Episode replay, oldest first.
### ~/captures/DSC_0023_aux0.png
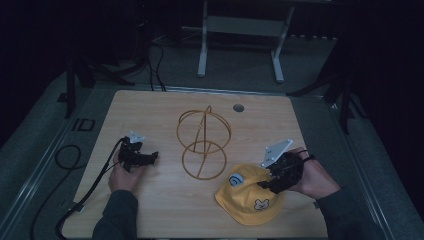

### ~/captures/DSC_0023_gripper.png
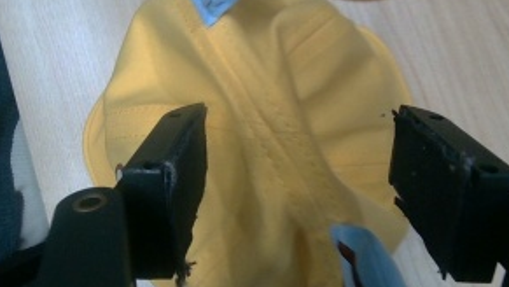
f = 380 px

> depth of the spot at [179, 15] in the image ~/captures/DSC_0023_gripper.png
approximately 116 millimeters
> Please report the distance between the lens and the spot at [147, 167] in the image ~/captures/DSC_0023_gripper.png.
approximately 71 millimeters
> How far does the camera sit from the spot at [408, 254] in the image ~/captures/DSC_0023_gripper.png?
approximately 252 millimeters
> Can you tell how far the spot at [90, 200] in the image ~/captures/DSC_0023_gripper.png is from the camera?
approximately 69 millimeters
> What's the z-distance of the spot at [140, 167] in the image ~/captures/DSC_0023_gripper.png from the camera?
approximately 70 millimeters
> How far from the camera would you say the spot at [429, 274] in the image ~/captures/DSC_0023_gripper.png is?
approximately 253 millimeters
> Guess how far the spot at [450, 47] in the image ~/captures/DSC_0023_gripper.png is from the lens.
approximately 263 millimeters
